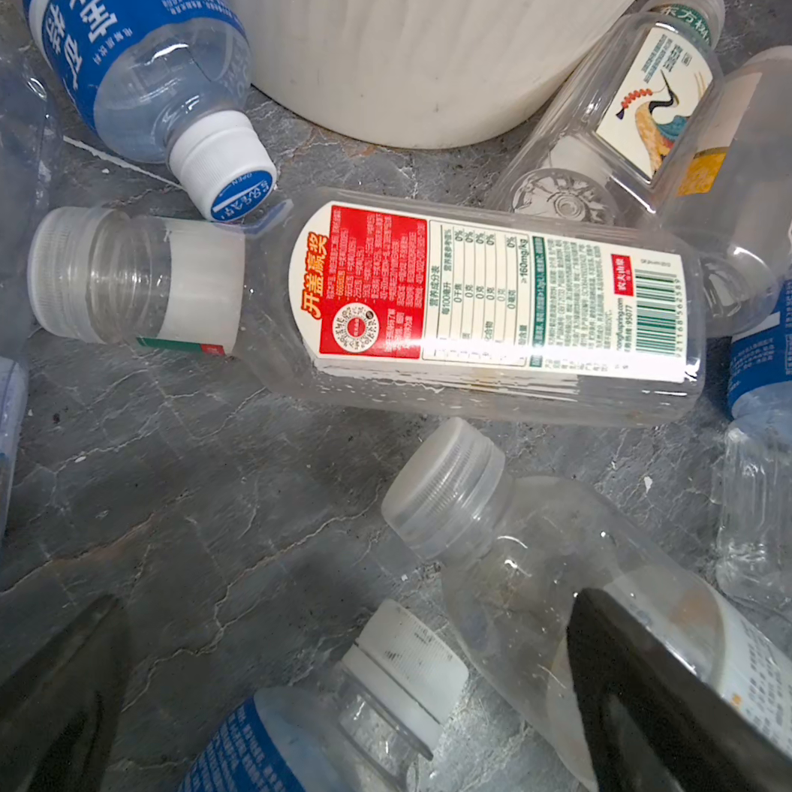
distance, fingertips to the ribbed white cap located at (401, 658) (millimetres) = 50
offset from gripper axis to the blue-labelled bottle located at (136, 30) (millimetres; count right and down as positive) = (-63, -97)
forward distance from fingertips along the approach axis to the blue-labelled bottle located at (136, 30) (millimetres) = 114
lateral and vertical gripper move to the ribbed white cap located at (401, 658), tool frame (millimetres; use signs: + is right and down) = (14, 43)
